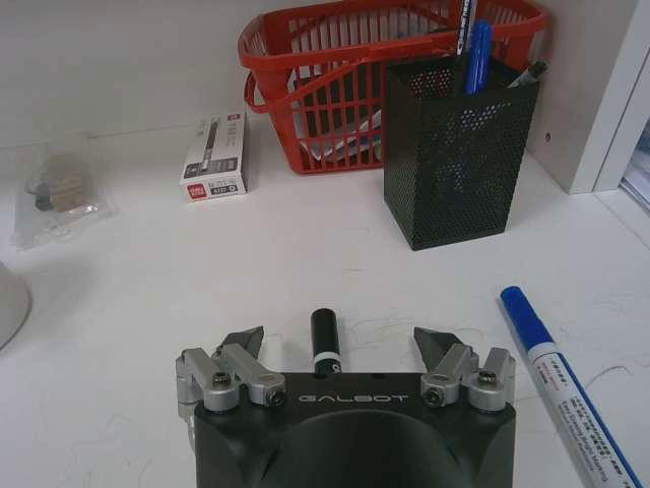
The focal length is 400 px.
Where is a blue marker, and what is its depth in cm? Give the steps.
Pixel: (569, 386)
Edge pixels: (544, 405), (580, 384)
Apparent size = √((580 - 544)² + (405 - 384)²) = 42 px
True size ≈ 2.0 cm
Depth = focal length · true size / apparent size = 400 · 2.0 / 42 = 19.0 cm
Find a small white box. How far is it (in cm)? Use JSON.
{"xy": [214, 155], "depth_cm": 39.3}
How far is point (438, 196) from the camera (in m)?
0.265
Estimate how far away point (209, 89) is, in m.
0.488
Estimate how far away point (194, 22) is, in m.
0.440
